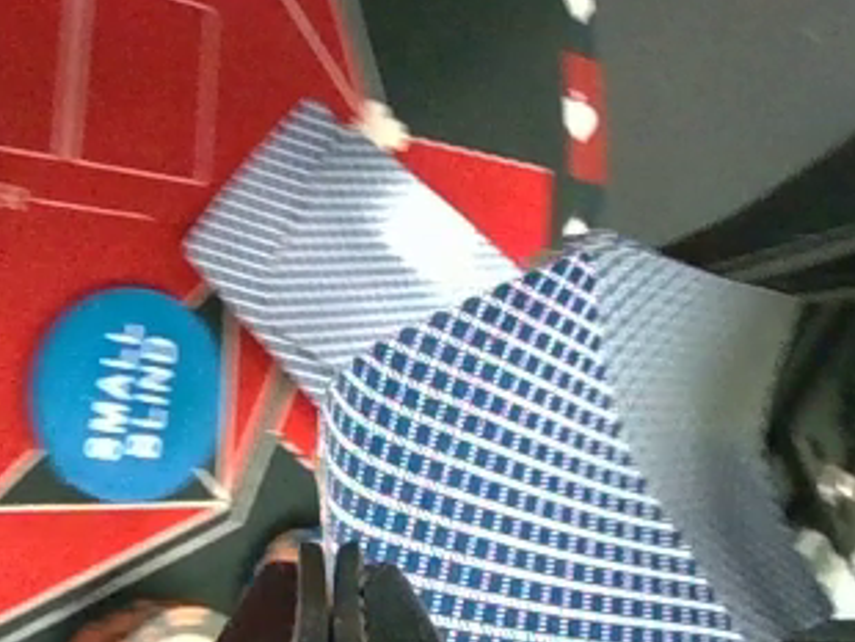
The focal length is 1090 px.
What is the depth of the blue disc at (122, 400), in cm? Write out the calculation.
True span ≈ 4.7 cm
Opposite edges: (122, 290), (122, 500)
Span in pixels = 500 - 290 = 210 px
Depth = focal length * true span / span in pixels = 1090 * 4.7 / 210 = 24.4 cm
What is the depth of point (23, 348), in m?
0.234
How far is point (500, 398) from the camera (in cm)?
13.8
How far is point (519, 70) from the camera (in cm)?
34.2
